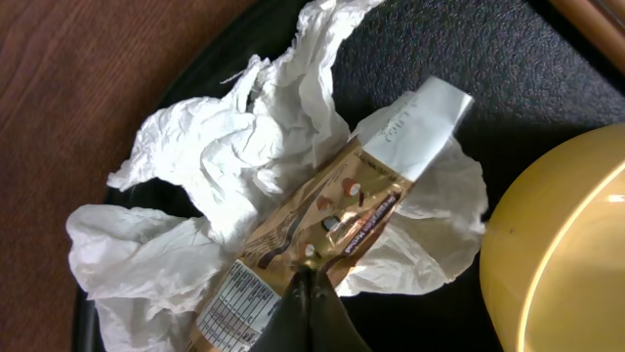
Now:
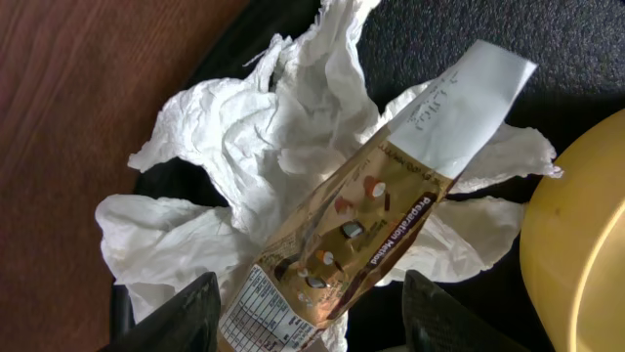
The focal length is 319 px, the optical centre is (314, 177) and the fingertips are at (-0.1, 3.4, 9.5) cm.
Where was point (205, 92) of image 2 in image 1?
[184, 112]
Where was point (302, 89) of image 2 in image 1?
[279, 108]
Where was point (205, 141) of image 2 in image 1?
[184, 160]
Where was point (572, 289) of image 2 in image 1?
[522, 301]
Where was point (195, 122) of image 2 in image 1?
[174, 143]
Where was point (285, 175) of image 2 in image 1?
[260, 191]
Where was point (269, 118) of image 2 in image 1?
[246, 139]
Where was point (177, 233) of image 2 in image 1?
[152, 245]
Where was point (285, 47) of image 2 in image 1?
[263, 68]
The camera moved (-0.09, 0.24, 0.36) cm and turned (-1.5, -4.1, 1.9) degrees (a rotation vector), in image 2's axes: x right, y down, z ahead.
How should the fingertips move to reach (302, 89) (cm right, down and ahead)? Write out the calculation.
Match in image 1: (279, 108)
Lens distortion: small
Corrected for the turn = (279, 108) rotated by (1.5, 4.1, -1.9) degrees = (299, 100)
Shift in y = 100 − 89 = 11 px
Pixels from centre = 100 − 177 = -77 px
Depth = (focal length × move down − pixels from centre × move ahead) ÷ shift = (319 × 0.24 − (-77) × 0.36) ÷ 11 = (76.56 − (-27.72)) ÷ 11 = 104.28 ÷ 11 = 9.5 cm
Right of the camera = (x − centre x) × depth ÷ focal length = (302 − 314) × 9.5 ÷ 319 = -0.4 cm
Down from the camera = (y − centre y) × depth ÷ focal length = (89 − 177) × 9.5 ÷ 319 = -2.6 cm
From the fingertips = (right, down, depth) − fingertips = (-0.4, -2.6, 9.5) − (-0.1, 3.4, 9.5) = (-0.3, -6.0, 0.0) cm
Between the fingers? no
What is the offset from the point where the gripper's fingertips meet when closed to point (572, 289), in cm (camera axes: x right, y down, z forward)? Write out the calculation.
Match in image 1: (522, 301)
Lens distortion: small
Corrected for the turn = (522, 301) rotated by (1.5, 4.1, -1.9) degrees = (558, 290)
Shift in x = 558 − 572 = -14 px
Pixels from centre = 558 − 314 = 244 px
Depth = (focal length × move right − pixels from centre × move ahead) ÷ shift = (319 × (-0.09) − 244 × 0.36) ÷ (-14) = (-28.71 − 87.84) ÷ (-14) = -116.55 ÷ (-14) = 8.3 cm
Right of the camera = (x − centre x) × depth ÷ focal length = (572 − 314) × 8.3 ÷ 319 = 6.7 cm
Down from the camera = (y − centre y) × depth ÷ focal length = (289 − 177) × 8.3 ÷ 319 = 2.9 cm
From the fingertips = (right, down, depth) − fingertips = (6.7, 2.9, 8.3) − (-0.1, 3.4, 9.5) = (6.8, -0.5, -1.2) cm
Between the fingers? no
